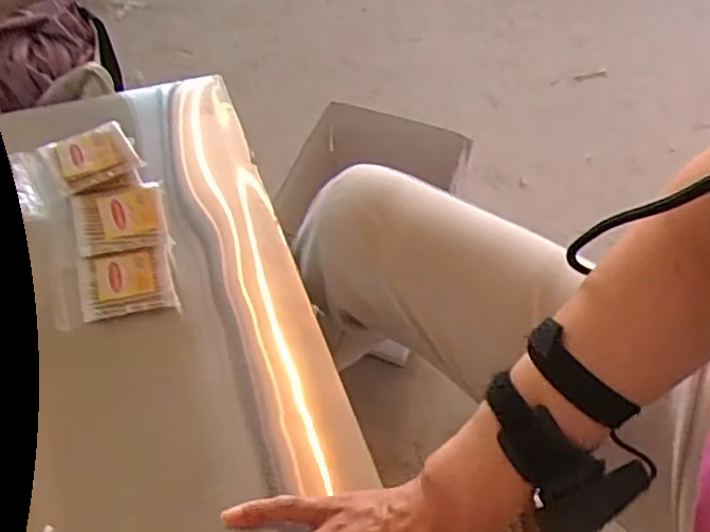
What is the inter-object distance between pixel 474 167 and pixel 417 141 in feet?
1.044

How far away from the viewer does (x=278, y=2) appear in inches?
56.93

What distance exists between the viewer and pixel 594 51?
59.03 inches

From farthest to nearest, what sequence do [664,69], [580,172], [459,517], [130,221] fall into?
[664,69] → [580,172] → [130,221] → [459,517]

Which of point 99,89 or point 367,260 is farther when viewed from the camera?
point 99,89

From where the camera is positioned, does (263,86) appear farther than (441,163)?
Yes

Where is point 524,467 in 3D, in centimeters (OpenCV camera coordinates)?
(9.9, 11.7, 39.0)

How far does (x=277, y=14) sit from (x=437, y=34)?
347 millimetres

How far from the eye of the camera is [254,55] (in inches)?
54.01

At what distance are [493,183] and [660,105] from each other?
0.453m

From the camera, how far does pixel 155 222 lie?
55.6 cm

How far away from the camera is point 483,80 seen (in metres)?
1.384

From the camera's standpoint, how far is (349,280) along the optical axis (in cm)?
58.4

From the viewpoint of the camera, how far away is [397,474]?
966mm

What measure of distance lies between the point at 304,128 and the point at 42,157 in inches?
30.16

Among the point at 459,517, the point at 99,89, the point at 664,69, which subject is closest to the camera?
the point at 459,517

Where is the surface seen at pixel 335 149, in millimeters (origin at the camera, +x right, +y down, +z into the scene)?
(-29, -173, 997)

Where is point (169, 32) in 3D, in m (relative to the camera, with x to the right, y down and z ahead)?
(-0.389, -0.491, 1.409)

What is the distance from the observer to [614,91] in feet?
4.665

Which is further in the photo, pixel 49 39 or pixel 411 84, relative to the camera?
pixel 411 84

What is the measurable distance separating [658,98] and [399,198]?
108.3cm

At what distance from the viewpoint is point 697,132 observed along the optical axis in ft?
4.517

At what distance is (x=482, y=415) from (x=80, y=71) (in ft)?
2.581
